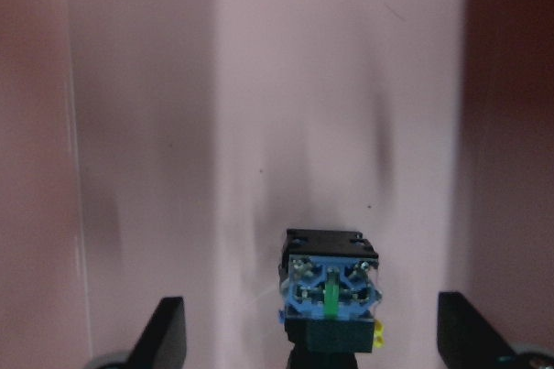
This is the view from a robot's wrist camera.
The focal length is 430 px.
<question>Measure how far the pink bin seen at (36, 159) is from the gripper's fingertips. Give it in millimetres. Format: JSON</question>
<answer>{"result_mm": 111}</answer>
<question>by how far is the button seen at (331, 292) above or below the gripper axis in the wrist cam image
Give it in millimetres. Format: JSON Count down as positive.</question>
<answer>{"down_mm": -8}</answer>
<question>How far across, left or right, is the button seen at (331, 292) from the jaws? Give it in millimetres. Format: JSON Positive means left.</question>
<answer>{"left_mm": -7}</answer>
